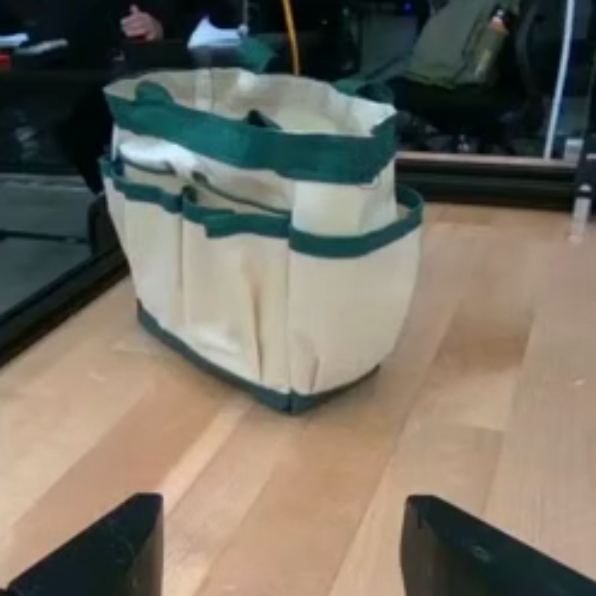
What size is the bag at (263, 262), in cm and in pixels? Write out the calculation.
True size ~ 17.4 cm
Edge pixels: (263, 75), (263, 400)
Size in pixels = 400 - 75 = 325 px
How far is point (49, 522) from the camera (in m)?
0.329
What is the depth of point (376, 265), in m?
0.353
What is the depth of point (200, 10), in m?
2.419
